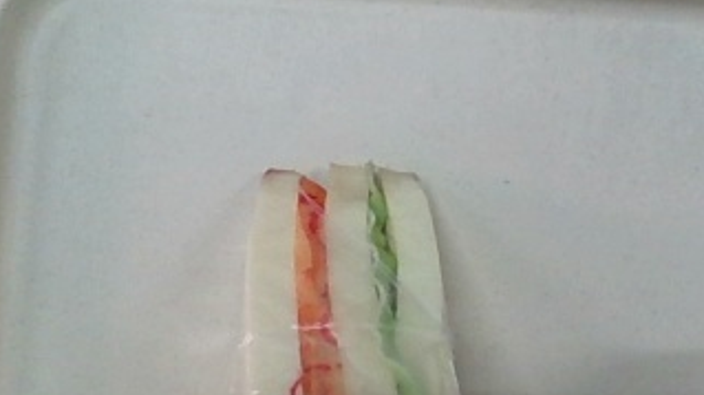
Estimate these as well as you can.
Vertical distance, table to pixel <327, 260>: 47 millimetres
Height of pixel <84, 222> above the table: 0 millimetres
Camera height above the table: 252 millimetres
